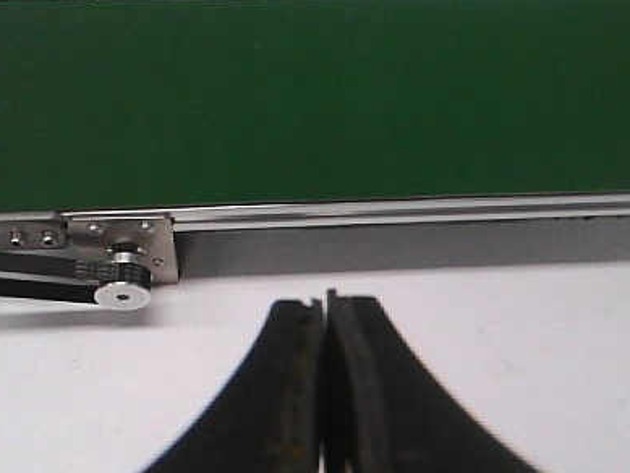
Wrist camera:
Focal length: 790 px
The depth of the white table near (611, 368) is 43.0 cm.
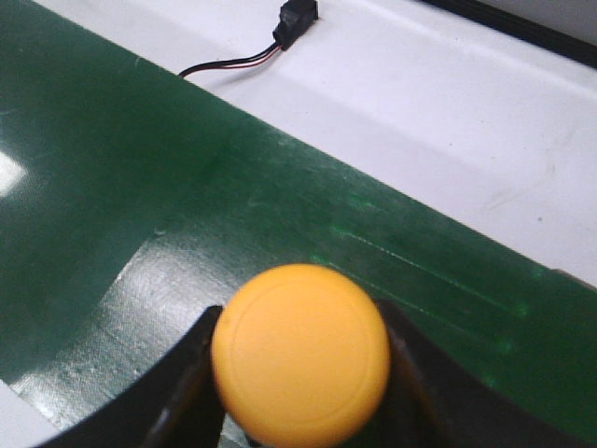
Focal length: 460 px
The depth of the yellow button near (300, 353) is 9.0 cm.
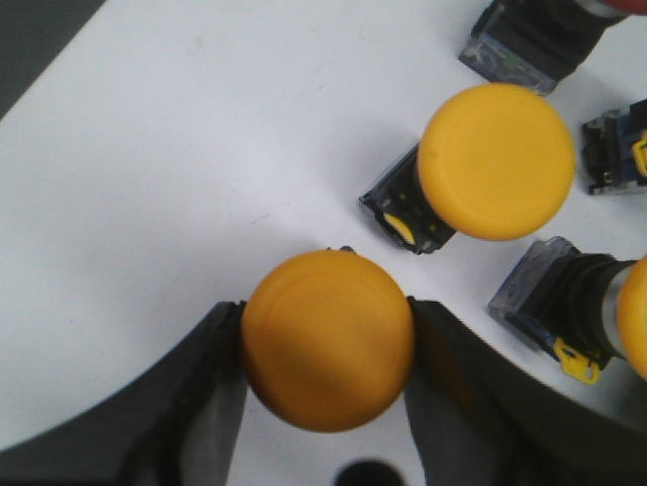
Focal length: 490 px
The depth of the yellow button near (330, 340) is 10.7 cm.
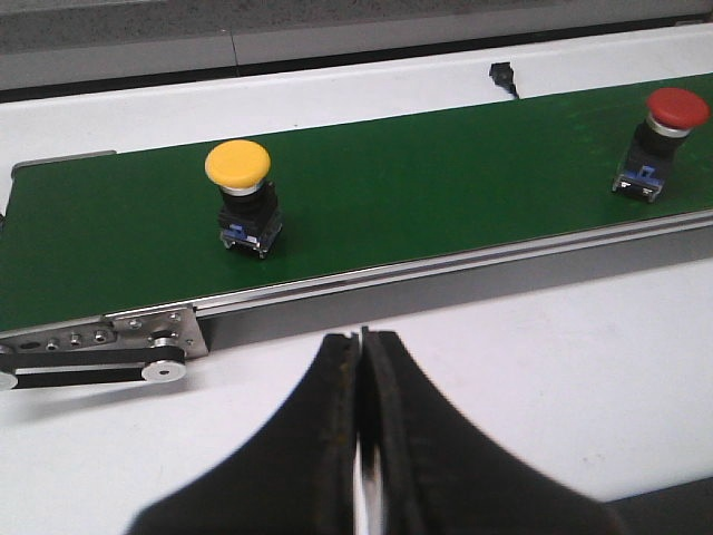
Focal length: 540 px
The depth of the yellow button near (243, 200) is 33.0 cm.
